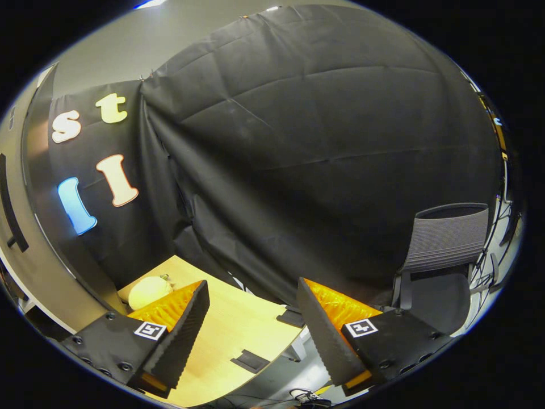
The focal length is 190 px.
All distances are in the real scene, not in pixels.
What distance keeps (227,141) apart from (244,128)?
0.337 feet

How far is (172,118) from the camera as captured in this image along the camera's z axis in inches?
29.29

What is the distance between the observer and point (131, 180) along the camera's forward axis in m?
0.778

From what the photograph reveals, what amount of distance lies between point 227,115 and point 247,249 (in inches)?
28.82

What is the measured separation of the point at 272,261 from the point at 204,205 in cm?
51.9

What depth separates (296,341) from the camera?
0.305m

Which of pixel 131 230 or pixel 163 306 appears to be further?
pixel 131 230

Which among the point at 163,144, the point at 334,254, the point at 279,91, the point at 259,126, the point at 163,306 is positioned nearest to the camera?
the point at 163,306

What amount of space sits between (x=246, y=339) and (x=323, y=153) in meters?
0.633

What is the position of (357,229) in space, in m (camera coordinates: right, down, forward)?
(0.318, 0.101, 0.618)

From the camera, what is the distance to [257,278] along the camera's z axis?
0.887m

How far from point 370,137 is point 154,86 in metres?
1.233

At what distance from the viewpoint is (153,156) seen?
0.881m

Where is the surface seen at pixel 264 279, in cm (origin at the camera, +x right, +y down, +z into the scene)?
(-3.5, 44.5, 88.1)

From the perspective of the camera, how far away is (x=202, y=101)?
63.3 cm

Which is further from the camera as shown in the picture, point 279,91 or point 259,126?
point 259,126

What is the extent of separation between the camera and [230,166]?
0.753 m

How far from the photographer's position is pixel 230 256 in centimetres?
92.4

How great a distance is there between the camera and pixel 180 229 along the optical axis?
98.1 centimetres

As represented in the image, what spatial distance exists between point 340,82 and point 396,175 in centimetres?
36.3

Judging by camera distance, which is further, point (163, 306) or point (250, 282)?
point (250, 282)

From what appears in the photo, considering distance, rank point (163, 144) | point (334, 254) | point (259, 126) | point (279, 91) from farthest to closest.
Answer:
point (163, 144), point (334, 254), point (259, 126), point (279, 91)

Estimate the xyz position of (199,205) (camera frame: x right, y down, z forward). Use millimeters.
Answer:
(-421, 8, 989)
